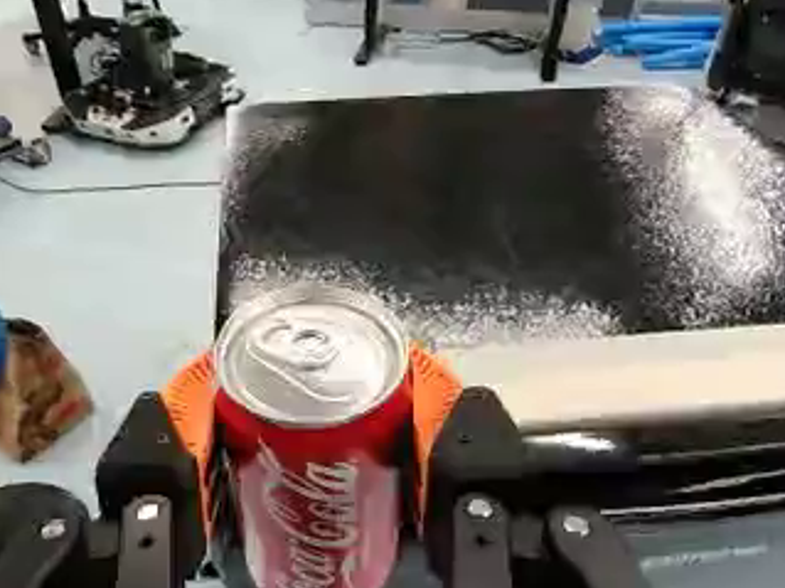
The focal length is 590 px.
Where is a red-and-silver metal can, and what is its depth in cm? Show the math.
Location: (311, 357)
Opposite edges: (227, 452), (397, 452)
Apparent span = 397 − 227 = 170 px
True span ≈ 4.7 cm
Depth = focal length × true span / apparent span = 590 × 4.7 / 170 = 16.3 cm
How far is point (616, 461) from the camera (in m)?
0.262
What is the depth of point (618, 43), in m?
2.801
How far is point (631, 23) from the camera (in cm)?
284.3
